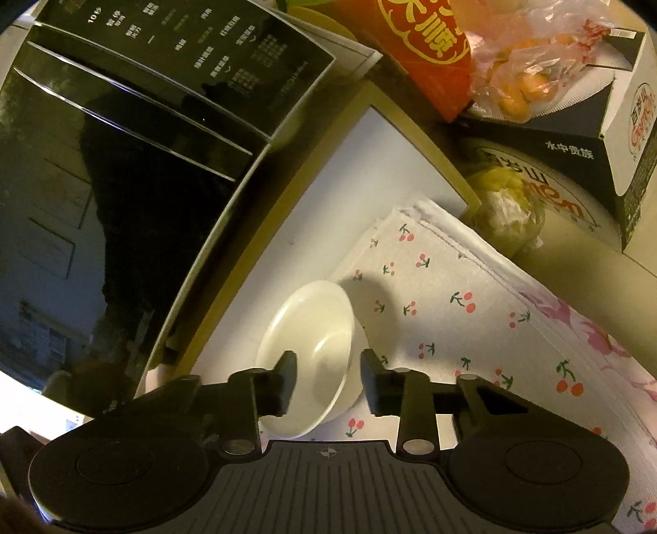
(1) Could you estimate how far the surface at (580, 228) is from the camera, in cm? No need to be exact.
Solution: Around 36 cm
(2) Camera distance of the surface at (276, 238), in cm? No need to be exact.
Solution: Around 27 cm
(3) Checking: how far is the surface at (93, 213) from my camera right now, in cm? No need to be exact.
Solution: Around 16 cm
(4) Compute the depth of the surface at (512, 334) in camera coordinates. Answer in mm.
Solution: Around 131 mm
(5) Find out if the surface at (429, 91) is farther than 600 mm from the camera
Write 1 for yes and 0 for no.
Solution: 0
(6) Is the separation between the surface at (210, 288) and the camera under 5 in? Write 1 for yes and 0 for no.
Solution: 0
